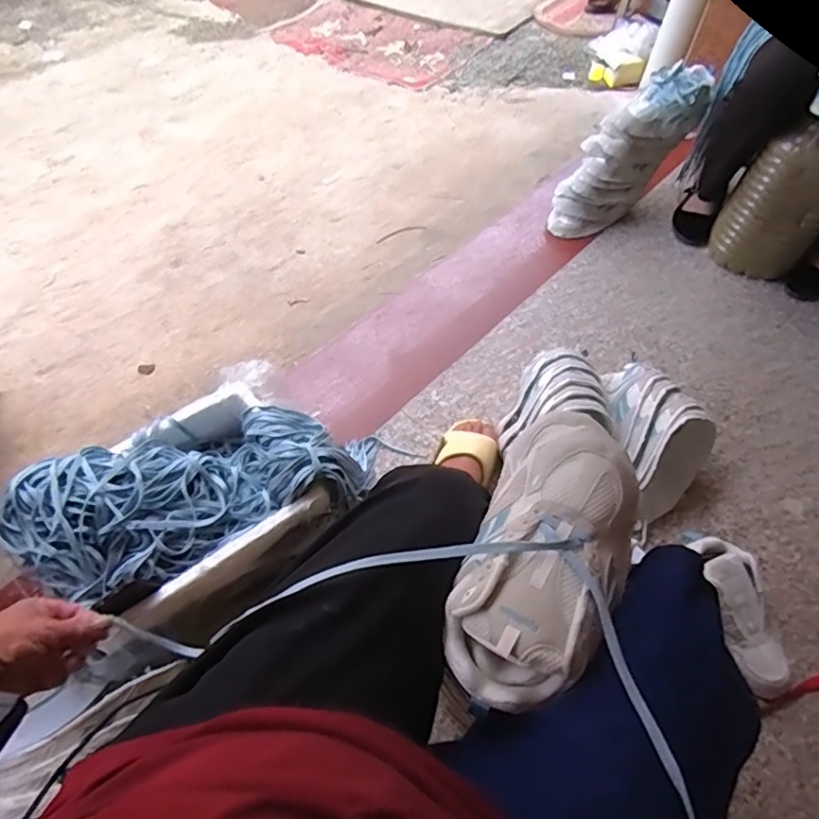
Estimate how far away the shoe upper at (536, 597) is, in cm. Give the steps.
Opposite edges: (602, 424), (490, 707)
Physical size ≈ 24.7 cm
Size in the image = √((602 − 490)² + (707 − 424)²) = 304 px
Focal length ≈ 560 px
Depth = focal length × physical size / size in the image = 560 × 24.7 / 304 = 45.5 cm
